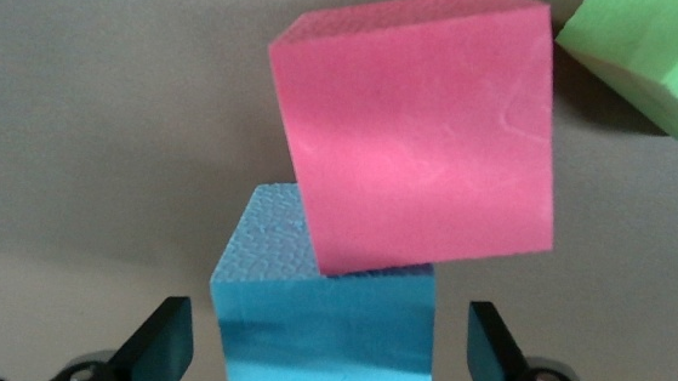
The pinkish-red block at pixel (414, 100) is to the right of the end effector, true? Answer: Yep
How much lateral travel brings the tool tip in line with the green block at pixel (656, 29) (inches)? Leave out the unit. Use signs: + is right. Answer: 3.2
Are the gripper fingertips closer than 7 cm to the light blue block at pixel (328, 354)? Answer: Yep
